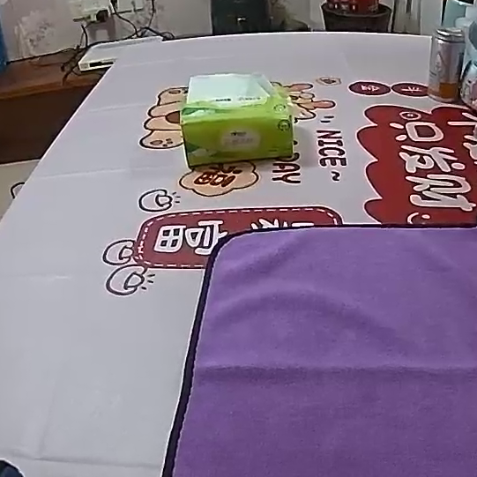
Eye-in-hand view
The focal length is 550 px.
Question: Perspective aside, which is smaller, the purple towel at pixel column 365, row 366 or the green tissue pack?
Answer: the green tissue pack

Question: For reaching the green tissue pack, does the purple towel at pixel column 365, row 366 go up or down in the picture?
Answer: up

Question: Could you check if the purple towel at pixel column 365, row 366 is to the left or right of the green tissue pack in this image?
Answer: right

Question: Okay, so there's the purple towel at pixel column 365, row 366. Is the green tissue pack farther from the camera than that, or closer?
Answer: farther

